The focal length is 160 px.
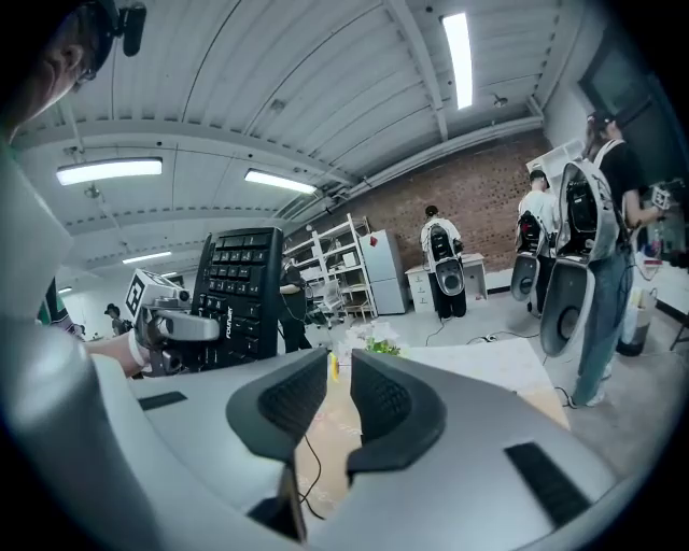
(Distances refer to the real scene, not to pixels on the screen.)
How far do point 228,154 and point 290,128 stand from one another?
2.836 ft

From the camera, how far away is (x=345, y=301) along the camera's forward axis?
134.36 inches

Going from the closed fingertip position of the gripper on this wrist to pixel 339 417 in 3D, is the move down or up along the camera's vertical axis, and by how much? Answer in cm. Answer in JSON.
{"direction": "down", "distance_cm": 33.8}

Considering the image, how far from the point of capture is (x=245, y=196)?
2736 millimetres

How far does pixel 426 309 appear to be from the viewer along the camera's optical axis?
2.481 meters

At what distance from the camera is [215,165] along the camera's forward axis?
1.673 meters

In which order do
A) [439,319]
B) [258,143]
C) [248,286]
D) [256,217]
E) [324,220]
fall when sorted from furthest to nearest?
[324,220], [256,217], [439,319], [258,143], [248,286]

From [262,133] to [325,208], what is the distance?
1.972 metres

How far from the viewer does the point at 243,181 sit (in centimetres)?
229.0

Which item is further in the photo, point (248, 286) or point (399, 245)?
point (399, 245)

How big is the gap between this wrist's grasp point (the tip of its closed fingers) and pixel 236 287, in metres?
0.140

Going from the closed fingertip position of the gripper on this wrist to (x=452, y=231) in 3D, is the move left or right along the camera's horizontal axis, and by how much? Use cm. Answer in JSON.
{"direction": "right", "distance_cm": 139.6}

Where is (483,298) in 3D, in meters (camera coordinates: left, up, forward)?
(-2.186, -0.435, 2.022)

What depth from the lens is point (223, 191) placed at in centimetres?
230.2

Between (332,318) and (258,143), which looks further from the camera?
(332,318)

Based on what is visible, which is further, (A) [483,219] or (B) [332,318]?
(B) [332,318]

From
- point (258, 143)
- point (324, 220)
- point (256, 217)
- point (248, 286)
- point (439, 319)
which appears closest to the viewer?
point (248, 286)

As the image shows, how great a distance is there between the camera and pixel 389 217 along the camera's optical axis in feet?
10.229

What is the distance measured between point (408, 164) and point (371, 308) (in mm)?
2661

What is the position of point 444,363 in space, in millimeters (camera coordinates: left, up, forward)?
(-325, -295, 426)

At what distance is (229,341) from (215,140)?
2.097 meters

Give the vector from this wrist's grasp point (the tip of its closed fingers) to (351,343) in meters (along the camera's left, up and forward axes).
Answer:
(-0.037, -0.170, 0.361)

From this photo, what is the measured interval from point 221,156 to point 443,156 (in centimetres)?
347.4

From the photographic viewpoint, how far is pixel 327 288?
3.148m

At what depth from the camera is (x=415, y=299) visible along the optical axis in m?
2.577

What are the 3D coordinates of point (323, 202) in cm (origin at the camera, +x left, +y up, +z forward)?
(40.5, 150.9, 347.1)

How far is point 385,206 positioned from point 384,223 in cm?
35.0
